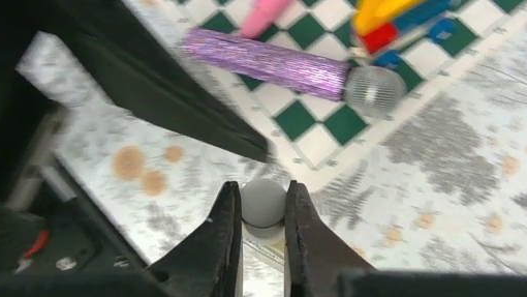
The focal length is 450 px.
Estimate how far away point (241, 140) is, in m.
0.168
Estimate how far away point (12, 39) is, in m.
0.140
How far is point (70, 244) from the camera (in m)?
0.489
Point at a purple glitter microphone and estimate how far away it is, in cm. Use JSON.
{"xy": [300, 70], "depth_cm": 45.0}
